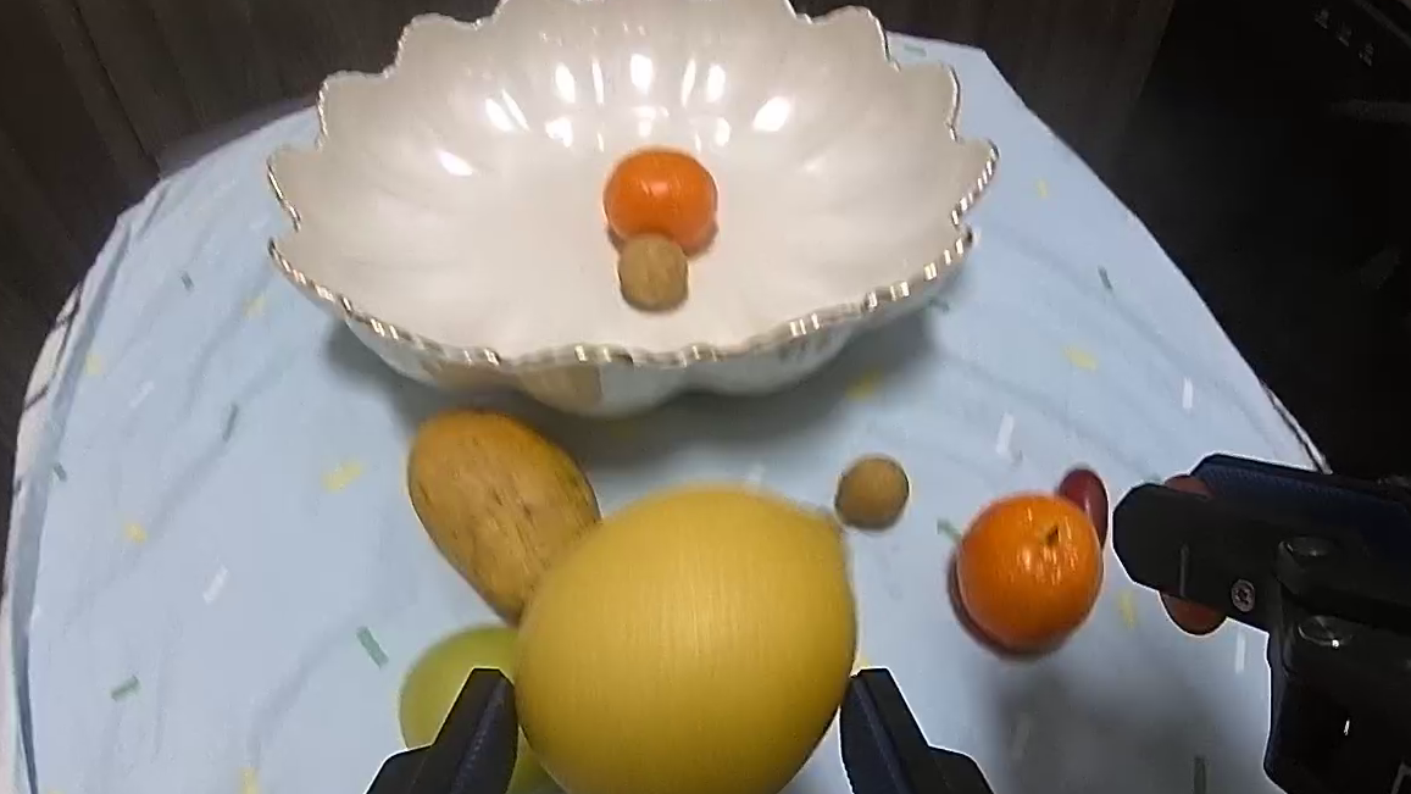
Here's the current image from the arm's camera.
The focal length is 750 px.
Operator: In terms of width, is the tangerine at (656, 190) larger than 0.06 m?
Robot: nope
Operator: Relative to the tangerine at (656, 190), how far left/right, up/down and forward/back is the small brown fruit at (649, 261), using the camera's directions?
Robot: left: 0.002 m, down: 0.031 m and back: 0.007 m
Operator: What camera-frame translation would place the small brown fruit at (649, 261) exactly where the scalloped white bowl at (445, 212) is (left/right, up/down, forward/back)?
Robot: left: 0.094 m, up: 0.042 m and forward: 0.046 m
